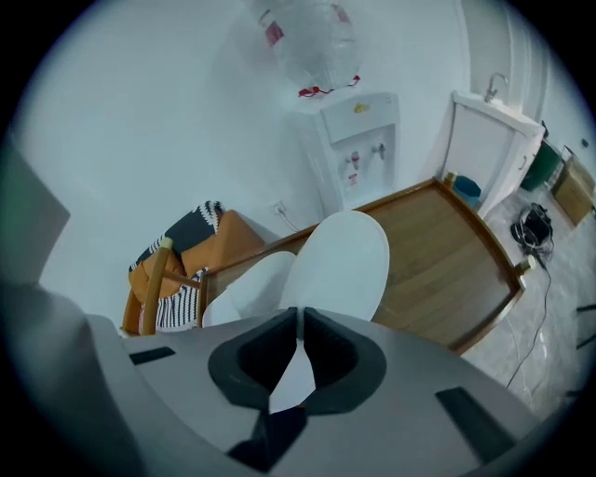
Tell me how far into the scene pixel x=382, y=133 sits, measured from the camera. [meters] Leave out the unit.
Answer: 0.353
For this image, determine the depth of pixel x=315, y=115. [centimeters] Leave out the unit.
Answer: 28.5
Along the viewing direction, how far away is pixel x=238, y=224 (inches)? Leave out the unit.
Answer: 32.1
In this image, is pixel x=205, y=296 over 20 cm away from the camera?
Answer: yep
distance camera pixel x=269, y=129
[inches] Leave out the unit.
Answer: 20.2
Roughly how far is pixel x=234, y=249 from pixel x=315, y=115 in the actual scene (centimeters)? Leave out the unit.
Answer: 66.3
